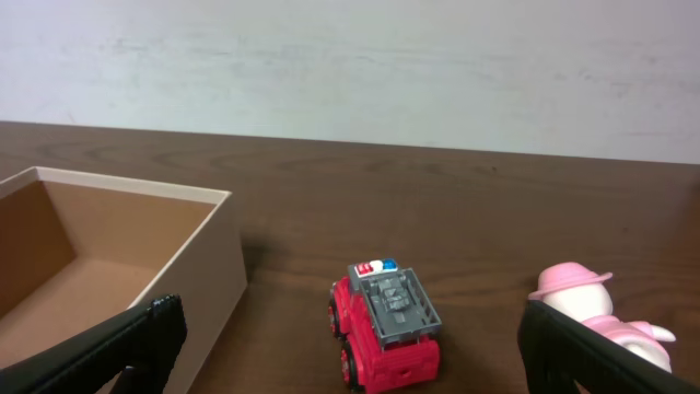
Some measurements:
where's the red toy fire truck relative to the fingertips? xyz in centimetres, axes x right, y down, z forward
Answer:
(2.4, 4.4, 12.6)
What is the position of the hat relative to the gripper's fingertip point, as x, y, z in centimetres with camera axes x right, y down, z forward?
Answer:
(18.0, 3.0, 19.3)
